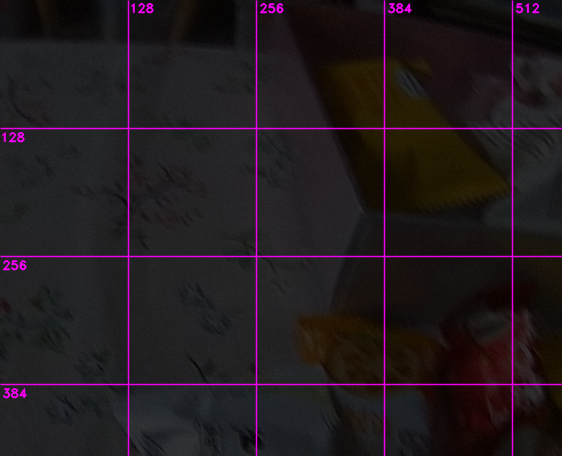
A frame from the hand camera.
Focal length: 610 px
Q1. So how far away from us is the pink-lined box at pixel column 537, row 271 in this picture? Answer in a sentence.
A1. Looking through the camera, the pink-lined box at pixel column 537, row 271 is about 20.6 centimetres away.

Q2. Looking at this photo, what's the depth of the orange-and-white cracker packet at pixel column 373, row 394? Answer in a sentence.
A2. The depth of the orange-and-white cracker packet at pixel column 373, row 394 is 17.9 centimetres.

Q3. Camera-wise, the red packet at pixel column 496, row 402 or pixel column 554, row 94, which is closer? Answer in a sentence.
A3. Weighing the red packet at pixel column 496, row 402 against pixel column 554, row 94 for camera distance, the nearer is the red packet at pixel column 496, row 402.

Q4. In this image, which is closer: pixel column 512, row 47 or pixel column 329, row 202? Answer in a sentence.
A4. Looking at pixel column 512, row 47 and pixel column 329, row 202, the camera sits closer to pixel column 329, row 202.

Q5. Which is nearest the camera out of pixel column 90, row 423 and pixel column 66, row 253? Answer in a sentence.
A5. Looking at pixel column 90, row 423 and pixel column 66, row 253, what sits nearer the lens is pixel column 90, row 423.

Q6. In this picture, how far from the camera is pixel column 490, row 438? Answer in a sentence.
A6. In this image, the depth of pixel column 490, row 438 is roughly 16.8 centimetres.

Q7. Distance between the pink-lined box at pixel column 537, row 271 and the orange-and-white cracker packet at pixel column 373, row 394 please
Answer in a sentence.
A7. The orange-and-white cracker packet at pixel column 373, row 394 lies at a distance from the pink-lined box at pixel column 537, row 271 of about 7.8 centimetres.

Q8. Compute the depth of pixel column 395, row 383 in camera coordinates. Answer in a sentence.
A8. Looking through the camera, pixel column 395, row 383 is about 18.3 centimetres away.

